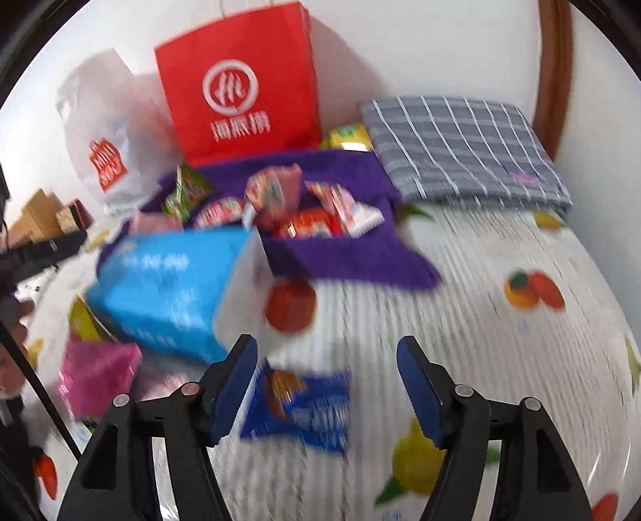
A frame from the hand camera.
> Which is the more distant of point column 210, row 75 and point column 444, row 283? Answer in a sentence.
My answer is point column 210, row 75.
> How far apart are point column 137, row 255 and point column 159, row 435 in real space, point to point? I need it in centimetres. Answer in a sentence.
My estimate is 16.1 cm.
> How far away from the viewer does point column 366, row 437 sit? I need it in centimetres. Tell me briefly.
Approximately 12.0 cm.
> Please tell me whether point column 275, row 120 or point column 186, row 351 is farther from the camera. Answer in a sentence.
I think point column 275, row 120.
